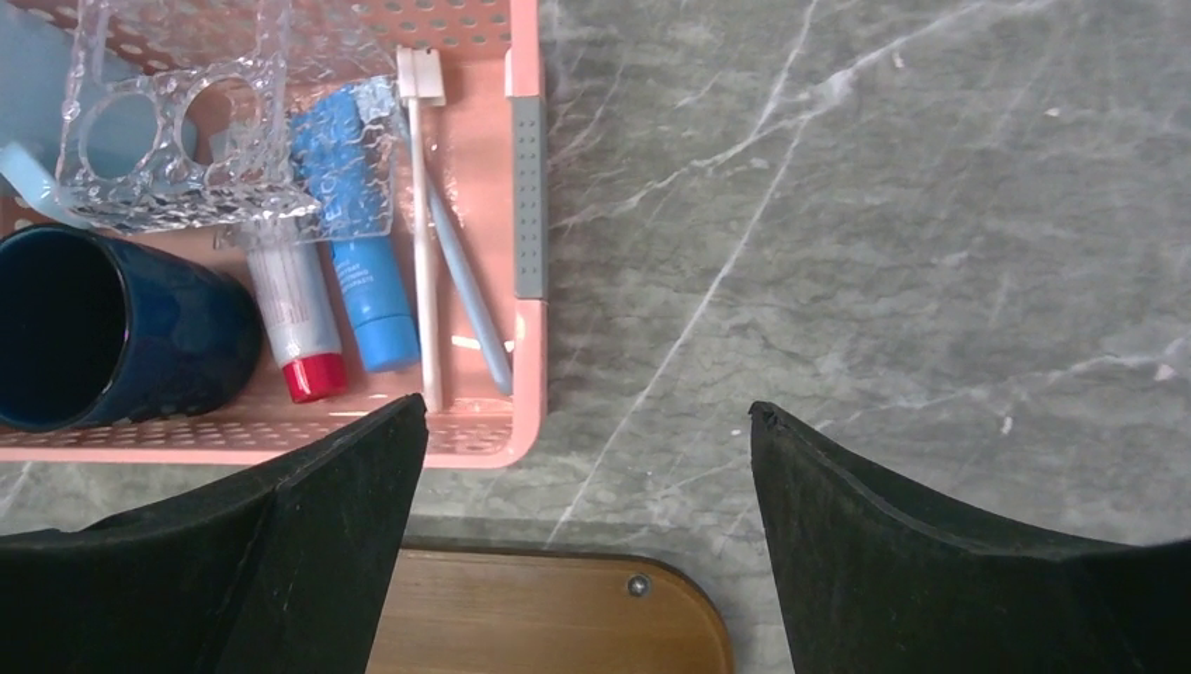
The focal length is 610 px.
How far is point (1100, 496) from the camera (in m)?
0.287
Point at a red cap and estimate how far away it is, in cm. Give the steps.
Position in the image: (316, 375)
Edges: (287, 384), (344, 370)
Size in the image = sqrt((344 - 287)**2 + (384 - 370)**2) = 59 px
Actual size ~ 2.8 cm
Depth = focal length * actual size / size in the image = 610 * 2.8 / 59 = 28.9 cm
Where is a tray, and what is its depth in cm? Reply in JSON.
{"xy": [485, 134], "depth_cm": 32.2}
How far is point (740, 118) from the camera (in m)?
0.311
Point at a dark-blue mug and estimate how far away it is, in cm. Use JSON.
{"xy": [129, 326], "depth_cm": 25.0}
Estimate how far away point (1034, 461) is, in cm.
29.1
